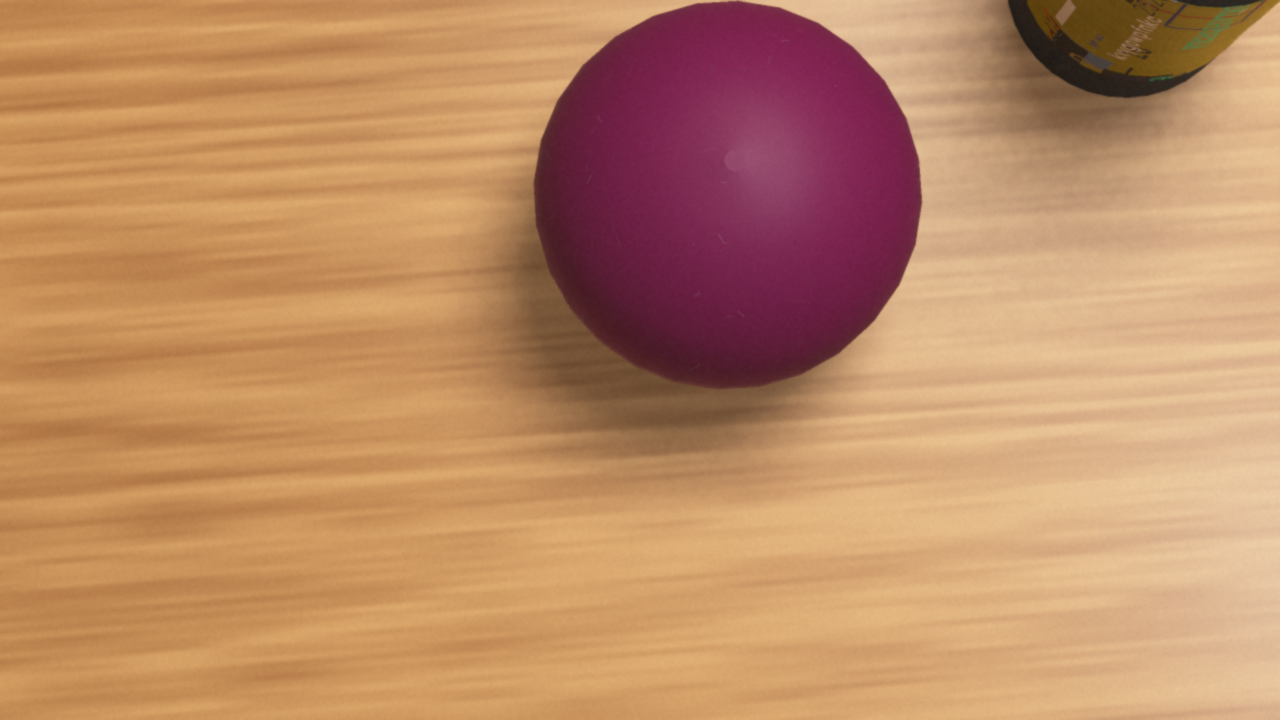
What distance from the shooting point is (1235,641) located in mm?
411

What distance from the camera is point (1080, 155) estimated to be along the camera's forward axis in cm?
42.0

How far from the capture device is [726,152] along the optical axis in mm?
352

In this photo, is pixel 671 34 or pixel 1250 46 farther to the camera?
pixel 1250 46

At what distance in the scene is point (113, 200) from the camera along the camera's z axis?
1.375ft

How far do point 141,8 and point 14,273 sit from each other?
0.182ft

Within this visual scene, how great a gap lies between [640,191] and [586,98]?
2.2cm

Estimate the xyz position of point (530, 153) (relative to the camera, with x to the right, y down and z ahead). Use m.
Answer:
(-0.021, -0.039, 0.420)

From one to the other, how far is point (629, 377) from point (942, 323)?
0.06 metres

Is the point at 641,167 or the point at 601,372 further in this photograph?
the point at 601,372

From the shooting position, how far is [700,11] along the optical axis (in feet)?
1.22

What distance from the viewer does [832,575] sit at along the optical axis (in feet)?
1.35

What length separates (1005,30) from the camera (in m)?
0.42

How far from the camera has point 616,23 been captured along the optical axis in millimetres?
422

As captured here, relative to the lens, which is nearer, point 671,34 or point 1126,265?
point 671,34

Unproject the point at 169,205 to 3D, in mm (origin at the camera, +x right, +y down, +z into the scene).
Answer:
(-88, -29, 419)

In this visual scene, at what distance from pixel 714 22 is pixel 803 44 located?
1.5 cm
